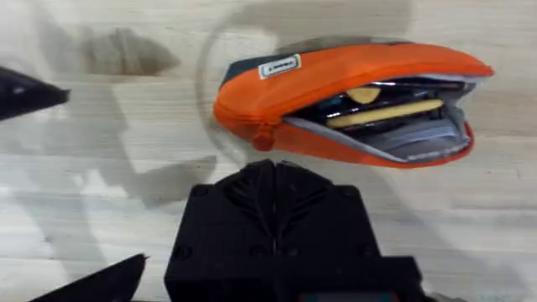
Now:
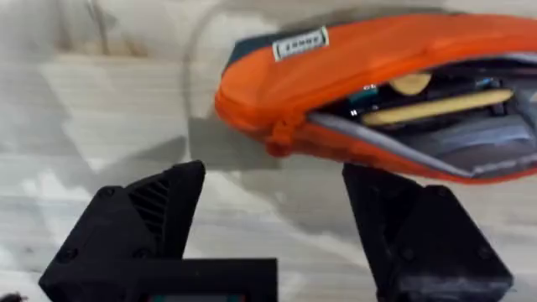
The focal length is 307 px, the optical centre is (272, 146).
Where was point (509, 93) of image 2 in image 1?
[440, 102]
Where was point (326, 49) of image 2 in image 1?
[299, 70]
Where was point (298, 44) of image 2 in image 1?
[278, 66]
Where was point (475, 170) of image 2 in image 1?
[408, 158]
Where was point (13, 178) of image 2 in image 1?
[42, 177]
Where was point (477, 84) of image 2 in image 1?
[415, 95]
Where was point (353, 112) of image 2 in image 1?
[322, 118]
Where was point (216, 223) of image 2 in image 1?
hidden
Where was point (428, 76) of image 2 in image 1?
[378, 89]
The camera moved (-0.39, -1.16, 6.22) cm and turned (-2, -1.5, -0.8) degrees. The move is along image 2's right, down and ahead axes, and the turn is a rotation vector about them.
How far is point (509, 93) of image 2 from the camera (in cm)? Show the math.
Same point in image 1: (440, 102)
Lens distortion: small
Without the rotation = (440, 102) rotated by (2, 1.5, 0.8) degrees = (452, 93)
Parallax in x = 452 − 509 = -57 px
Pixels from centre = 452 − 272 = 180 px
Depth = (focal length × move right − pixels from centre × move ahead) / parallax = (307 × (-0.39) − 180 × 6.22) / (-57) = (-119.73 − 1119.6) / (-57) = -1239.33 / (-57) = 21.7 cm
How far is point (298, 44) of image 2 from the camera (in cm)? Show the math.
Same point in image 1: (278, 66)
Lens distortion: small
Without the rotation = (278, 66) rotated by (2, 1.5, 0.8) degrees = (287, 55)
Parallax in x = 287 − 298 = -11 px
Pixels from centre = 287 − 272 = 15 px
Depth = (focal length × move right − pixels from centre × move ahead) / parallax = (307 × (-0.39) − 15 × 6.22) / (-11) = (-119.73 − 93.3) / (-11) = -213.03 / (-11) = 19.4 cm
